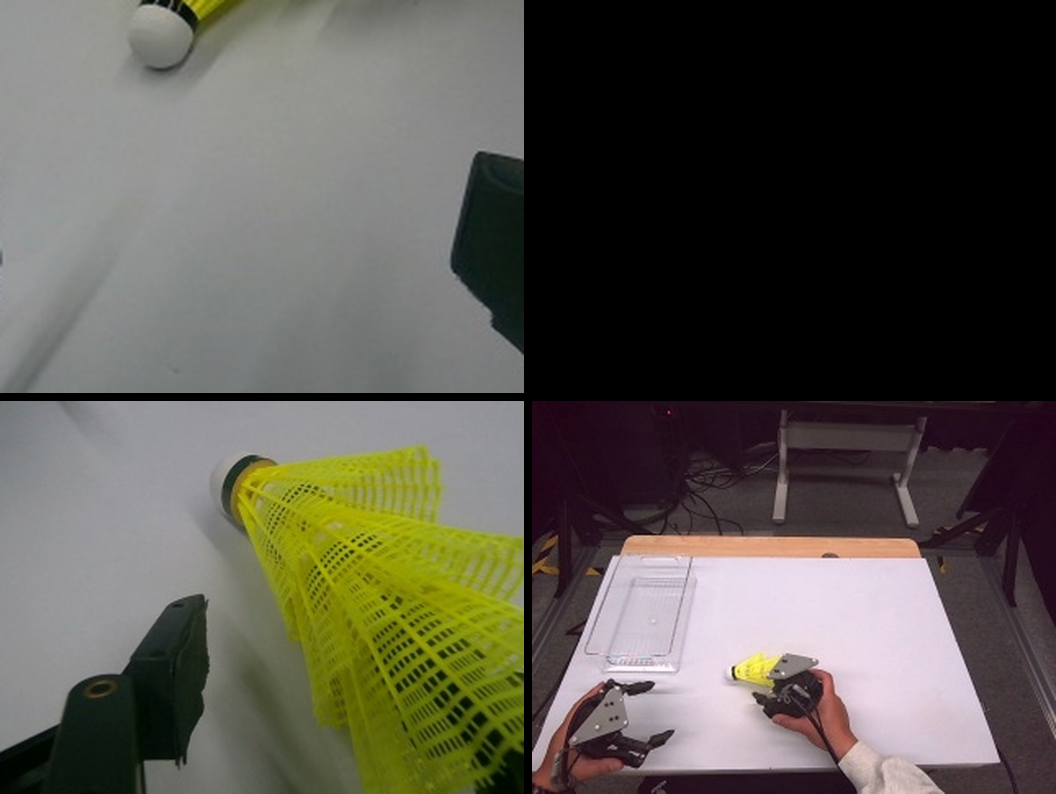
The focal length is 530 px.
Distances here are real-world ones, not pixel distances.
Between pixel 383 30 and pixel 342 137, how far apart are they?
6.3 cm

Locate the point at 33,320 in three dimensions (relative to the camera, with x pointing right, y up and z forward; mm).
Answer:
(-75, -41, 165)

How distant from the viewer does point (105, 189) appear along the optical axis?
0.195 metres

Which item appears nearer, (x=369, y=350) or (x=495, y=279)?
(x=495, y=279)

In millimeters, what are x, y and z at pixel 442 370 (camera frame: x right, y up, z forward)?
(48, -46, 149)

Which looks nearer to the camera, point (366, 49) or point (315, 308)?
point (315, 308)

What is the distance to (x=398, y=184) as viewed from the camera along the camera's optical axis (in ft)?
0.609

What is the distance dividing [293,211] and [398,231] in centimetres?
3.4

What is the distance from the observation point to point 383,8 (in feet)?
0.794

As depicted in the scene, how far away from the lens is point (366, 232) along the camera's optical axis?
0.576 feet

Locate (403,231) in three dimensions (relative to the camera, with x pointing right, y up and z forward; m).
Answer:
(0.044, -0.011, 0.175)

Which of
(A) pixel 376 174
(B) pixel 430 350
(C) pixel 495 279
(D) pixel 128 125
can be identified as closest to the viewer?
(C) pixel 495 279

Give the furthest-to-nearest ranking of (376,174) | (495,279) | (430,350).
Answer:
(376,174) > (430,350) > (495,279)

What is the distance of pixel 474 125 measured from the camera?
0.650 ft

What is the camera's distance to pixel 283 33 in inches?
9.42

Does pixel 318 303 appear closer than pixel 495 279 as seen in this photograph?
No

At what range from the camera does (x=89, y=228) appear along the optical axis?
18.5 centimetres

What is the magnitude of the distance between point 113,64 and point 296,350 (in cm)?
15.5

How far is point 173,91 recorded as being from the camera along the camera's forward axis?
22.3 cm

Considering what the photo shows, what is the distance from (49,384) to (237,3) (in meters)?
0.189

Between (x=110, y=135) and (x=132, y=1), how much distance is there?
0.311 feet

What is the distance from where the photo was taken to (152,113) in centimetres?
21.7

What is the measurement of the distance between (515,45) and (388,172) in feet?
0.266
